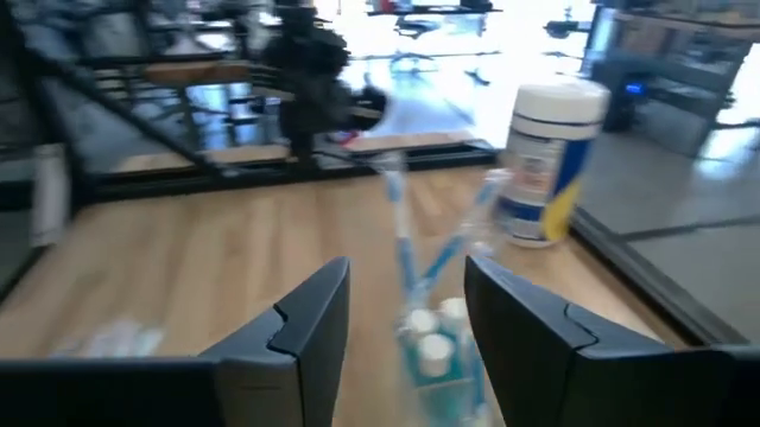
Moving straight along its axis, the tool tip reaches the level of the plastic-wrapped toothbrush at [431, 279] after 22.2 cm.
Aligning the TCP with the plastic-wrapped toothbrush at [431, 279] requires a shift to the right.
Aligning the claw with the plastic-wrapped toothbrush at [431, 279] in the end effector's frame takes 3.9 cm right and 13.3 cm down.
